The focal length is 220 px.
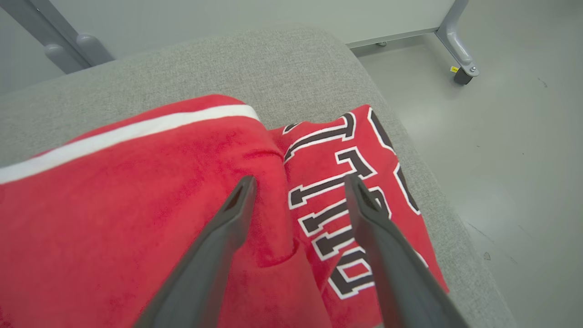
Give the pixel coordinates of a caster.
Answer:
[462,73]

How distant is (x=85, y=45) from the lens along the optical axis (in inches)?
16.80

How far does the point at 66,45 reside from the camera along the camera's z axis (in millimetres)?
409

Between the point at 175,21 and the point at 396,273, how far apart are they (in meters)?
0.56

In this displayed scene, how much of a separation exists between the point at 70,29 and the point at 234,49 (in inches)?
16.96

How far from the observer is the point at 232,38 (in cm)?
21.4

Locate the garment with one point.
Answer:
[137, 205]

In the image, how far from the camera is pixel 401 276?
0.06m

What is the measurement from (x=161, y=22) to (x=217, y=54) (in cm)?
35.6

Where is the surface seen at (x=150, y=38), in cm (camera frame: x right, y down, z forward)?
(-29.7, -26.1, 45.8)

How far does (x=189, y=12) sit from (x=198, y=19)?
21 millimetres

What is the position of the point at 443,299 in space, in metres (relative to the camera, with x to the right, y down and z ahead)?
(0.039, 0.035, 0.056)

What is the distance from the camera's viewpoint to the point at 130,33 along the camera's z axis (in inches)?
17.25

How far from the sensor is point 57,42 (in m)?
0.40

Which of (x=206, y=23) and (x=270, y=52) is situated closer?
(x=270, y=52)

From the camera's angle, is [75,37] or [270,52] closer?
[270,52]

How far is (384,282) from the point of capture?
0.07 m

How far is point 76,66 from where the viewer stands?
17.64 inches
